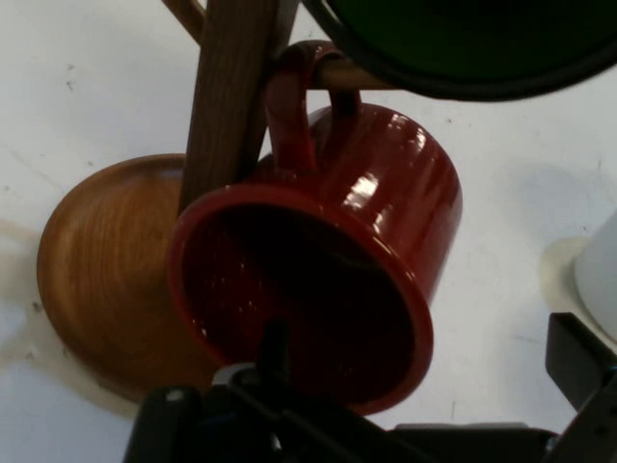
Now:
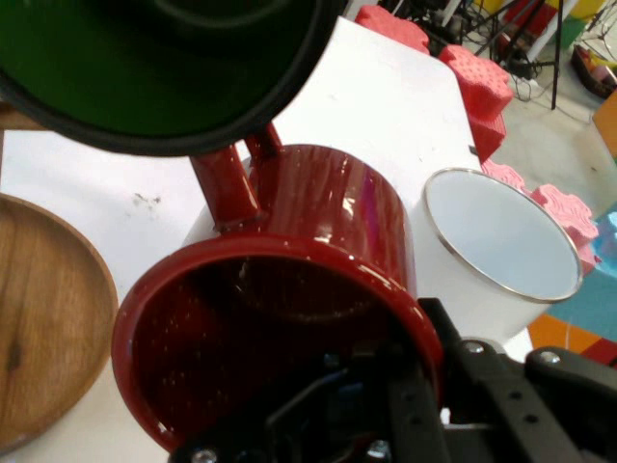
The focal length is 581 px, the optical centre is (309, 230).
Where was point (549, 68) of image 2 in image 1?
out of view
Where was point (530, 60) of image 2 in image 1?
out of view
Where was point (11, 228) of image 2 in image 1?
hidden
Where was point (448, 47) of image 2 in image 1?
out of view
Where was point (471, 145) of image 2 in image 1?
out of view
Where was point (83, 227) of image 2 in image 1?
hidden
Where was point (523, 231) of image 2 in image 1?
out of view
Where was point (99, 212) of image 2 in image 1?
hidden
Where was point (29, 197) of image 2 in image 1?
hidden
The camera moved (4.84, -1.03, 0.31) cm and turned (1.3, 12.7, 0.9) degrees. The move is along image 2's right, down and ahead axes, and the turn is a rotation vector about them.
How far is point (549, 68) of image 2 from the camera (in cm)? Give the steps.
Match in image 1: out of view, so can't triangulate
Depth by eye ~ 269.0 cm
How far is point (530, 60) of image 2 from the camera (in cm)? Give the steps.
Match in image 1: out of view, so can't triangulate
Depth by eye ~ 248.8 cm
